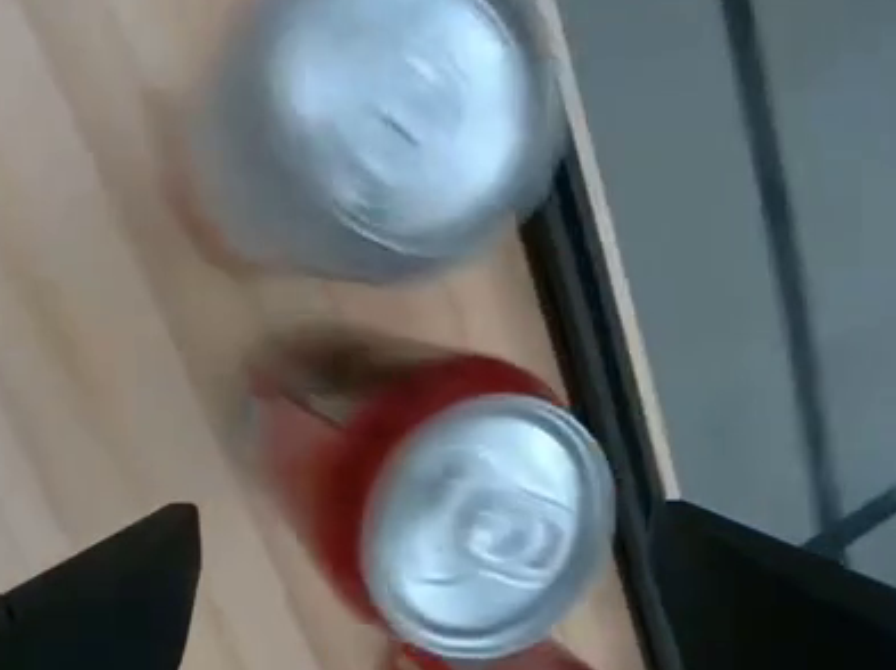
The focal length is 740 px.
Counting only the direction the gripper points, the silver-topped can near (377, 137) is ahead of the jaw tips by 1.6 in.
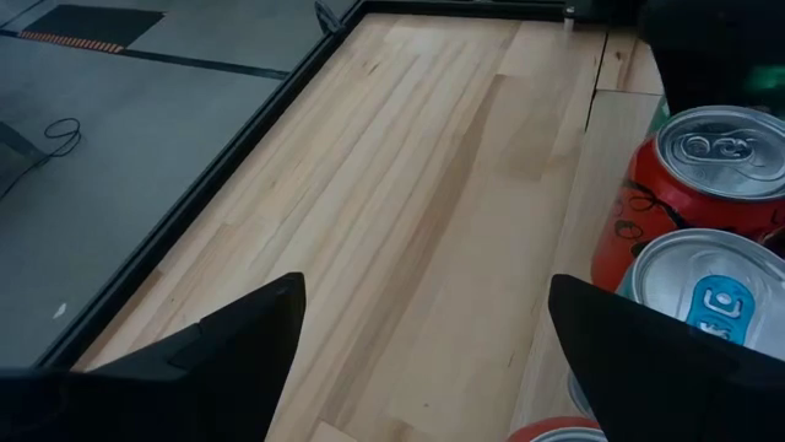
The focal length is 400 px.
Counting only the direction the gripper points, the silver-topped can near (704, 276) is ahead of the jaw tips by 0.8 in.
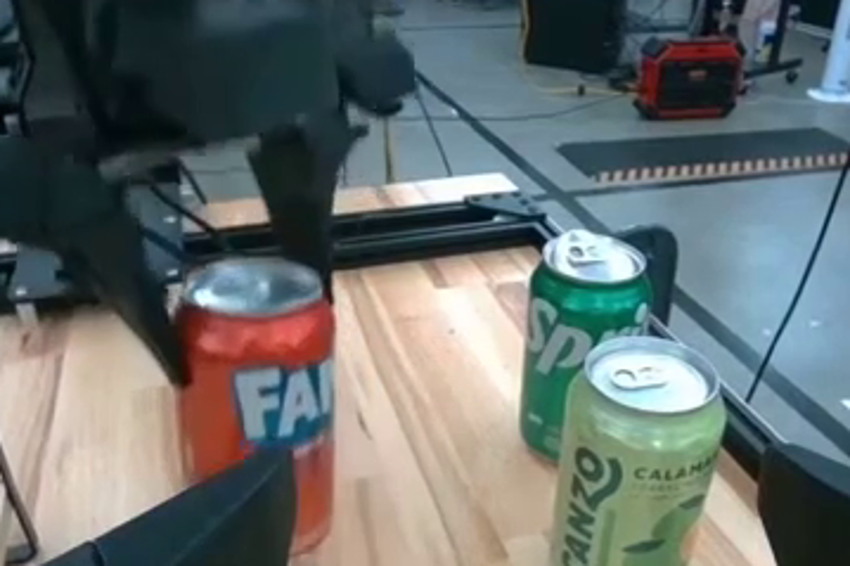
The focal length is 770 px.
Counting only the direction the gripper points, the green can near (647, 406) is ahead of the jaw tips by 6.8 in.
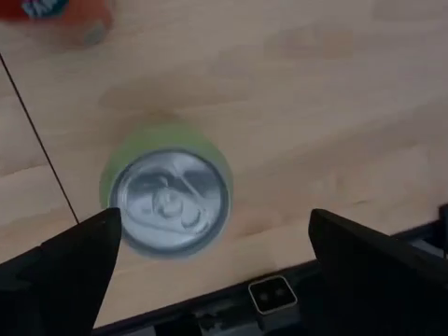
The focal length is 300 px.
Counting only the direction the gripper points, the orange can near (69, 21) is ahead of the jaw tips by 2.2 in.
